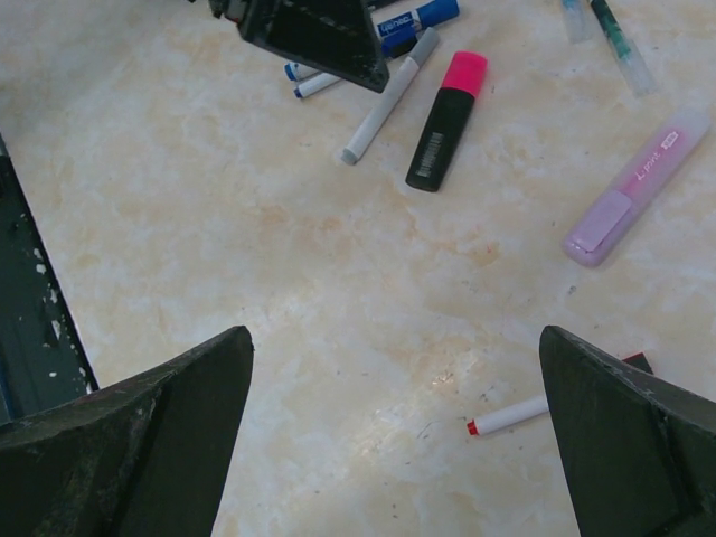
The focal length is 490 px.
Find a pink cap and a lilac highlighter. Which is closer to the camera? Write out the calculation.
Pink cap: pixel (465, 73), depth ≈ 33.9 cm
Lilac highlighter: pixel (620, 204), depth ≈ 28.2 cm
Depths: 28.2 < 33.9
Answer: lilac highlighter
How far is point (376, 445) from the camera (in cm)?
29.1
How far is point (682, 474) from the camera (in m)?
0.07
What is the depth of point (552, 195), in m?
0.31
